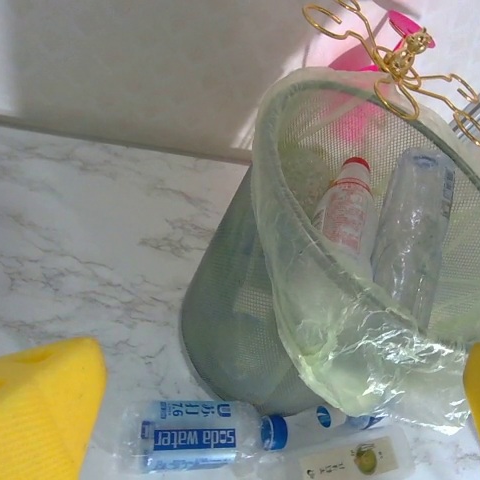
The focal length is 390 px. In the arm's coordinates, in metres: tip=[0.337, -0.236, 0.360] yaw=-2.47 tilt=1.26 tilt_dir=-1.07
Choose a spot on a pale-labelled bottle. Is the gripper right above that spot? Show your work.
Pale-labelled bottle: at (362, 462)
Spot straight below the gripper: below the picture
Error right in the picture ≈ 0.250 m
Error up in the picture ≈ 0.046 m
Picture right, in the arm's axes = (cos(yaw), sin(yaw)) = (cos(-2.47), sin(-2.47)) = (-0.783, -0.622)
Picture up, in the arm's axes = (-sin(yaw), cos(yaw)) = (0.622, -0.783)
Move = error right * picture right + error up * picture up = 0.250 * (-0.783, -0.622) + 0.046 * (0.622, -0.783) = (-0.167, -0.192) m
Goal = tip + move = (0.337, -0.236) + (-0.167, -0.192) = (0.170, -0.428) m
Length of the move = sqrt((-0.167)^2 + (-0.192)^2) = 0.254 m
Lined up (within 0.02 m)? 0.254 >= 0.02, so no
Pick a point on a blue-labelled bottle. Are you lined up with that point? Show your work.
Blue-labelled bottle: at (192, 437)
Spot straight below the gripper: below the picture
Error right in the picture ≈ 0.064 m
Error up in the picture ≈ 0.046 m
Picture right, in the arm's axes = (cos(yaw), sin(yaw)) = (cos(-2.47), sin(-2.47)) = (-0.783, -0.622)
Picture up, in the arm's axes = (-sin(yaw), cos(yaw)) = (0.622, -0.783)
Move = error right * picture right + error up * picture up = 0.064 * (-0.783, -0.622) + 0.046 * (0.622, -0.783) = (-0.022, -0.076) m
Goal = tip + move = (0.337, -0.236) + (-0.022, -0.076) = (0.315, -0.312) m
Length of the move = sqrt((-0.022)^2 + (-0.076)^2) = 0.079 m
Lined up (within 0.02 m)? 0.079 >= 0.02, so no
